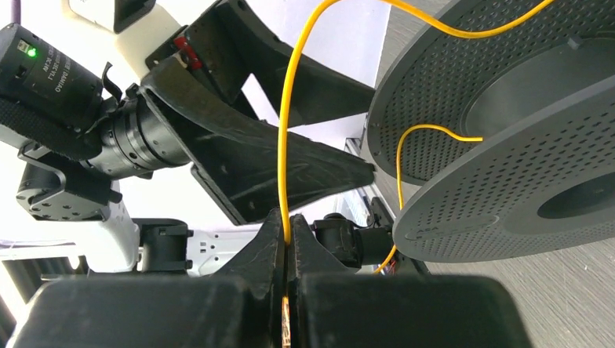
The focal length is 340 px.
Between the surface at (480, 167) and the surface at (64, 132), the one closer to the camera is the surface at (480, 167).
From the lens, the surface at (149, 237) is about 19 inches away.
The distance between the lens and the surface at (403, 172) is 10 inches.
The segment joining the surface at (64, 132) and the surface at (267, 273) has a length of 8 inches.
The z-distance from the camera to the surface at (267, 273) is 3 inches.
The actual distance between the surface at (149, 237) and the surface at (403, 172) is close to 16 inches.
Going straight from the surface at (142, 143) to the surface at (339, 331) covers 9 inches.
